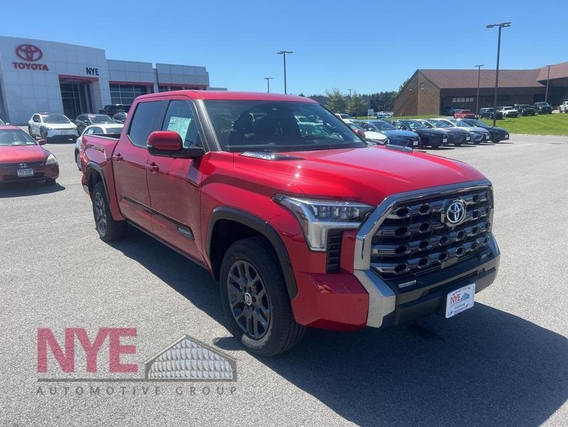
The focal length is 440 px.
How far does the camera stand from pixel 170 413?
106 inches

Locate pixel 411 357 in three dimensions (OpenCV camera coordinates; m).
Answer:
(0.96, 1.08, 3.30)

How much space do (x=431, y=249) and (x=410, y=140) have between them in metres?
19.6

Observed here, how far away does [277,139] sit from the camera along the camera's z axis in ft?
13.1

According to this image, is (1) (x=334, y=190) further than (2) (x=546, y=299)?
No

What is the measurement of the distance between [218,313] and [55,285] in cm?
192

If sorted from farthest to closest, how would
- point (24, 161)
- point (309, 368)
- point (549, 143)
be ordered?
point (549, 143), point (24, 161), point (309, 368)

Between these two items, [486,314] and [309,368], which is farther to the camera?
[486,314]

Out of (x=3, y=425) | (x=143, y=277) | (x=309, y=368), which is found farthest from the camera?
(x=143, y=277)

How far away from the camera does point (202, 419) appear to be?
2.63 meters

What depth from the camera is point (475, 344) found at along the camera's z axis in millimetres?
3477

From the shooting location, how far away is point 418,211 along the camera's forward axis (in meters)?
2.73

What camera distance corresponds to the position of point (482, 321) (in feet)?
12.6

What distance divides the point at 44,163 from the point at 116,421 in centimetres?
925

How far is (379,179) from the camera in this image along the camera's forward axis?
110 inches

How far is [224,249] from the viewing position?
364cm

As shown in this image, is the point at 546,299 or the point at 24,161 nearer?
the point at 546,299

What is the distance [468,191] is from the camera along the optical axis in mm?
3043

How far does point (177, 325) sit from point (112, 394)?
0.94 meters

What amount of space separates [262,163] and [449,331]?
6.96 feet

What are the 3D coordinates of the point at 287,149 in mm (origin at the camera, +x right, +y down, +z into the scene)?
(32, -553, 3803)

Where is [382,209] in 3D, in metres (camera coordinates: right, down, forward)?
(0.58, -0.02, 2.60)

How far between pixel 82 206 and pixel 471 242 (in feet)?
25.1
